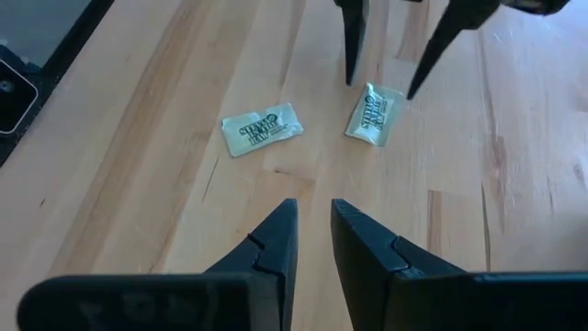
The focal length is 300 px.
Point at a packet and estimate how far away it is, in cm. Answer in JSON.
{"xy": [255, 129], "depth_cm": 24.3}
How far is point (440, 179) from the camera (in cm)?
23.7
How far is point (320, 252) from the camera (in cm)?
20.8
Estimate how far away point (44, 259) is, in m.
0.194
